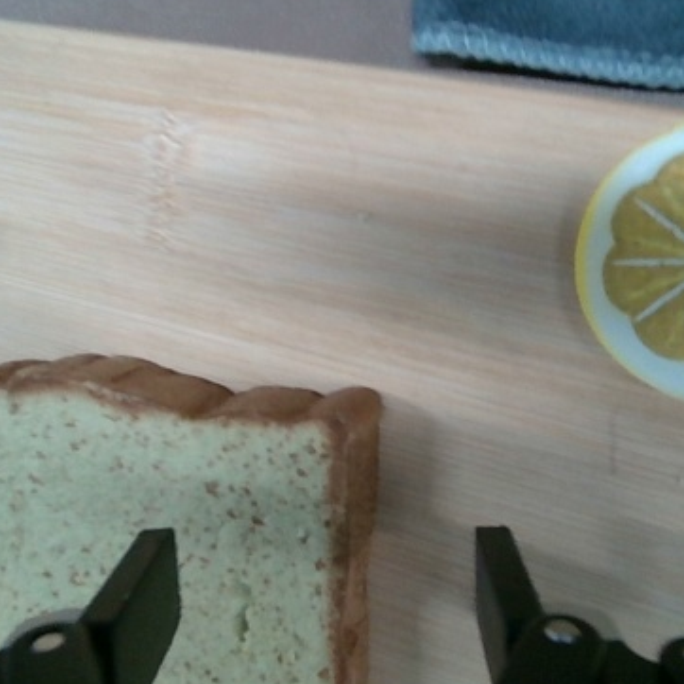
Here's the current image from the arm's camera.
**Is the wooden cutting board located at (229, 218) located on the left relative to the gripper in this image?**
yes

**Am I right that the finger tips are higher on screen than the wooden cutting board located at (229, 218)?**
no

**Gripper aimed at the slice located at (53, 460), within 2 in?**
no

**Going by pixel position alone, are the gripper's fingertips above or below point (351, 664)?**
above

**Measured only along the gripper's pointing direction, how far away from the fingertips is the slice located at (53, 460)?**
approx. 3.9 cm

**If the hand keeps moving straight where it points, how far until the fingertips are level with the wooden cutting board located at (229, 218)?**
approx. 3.4 cm

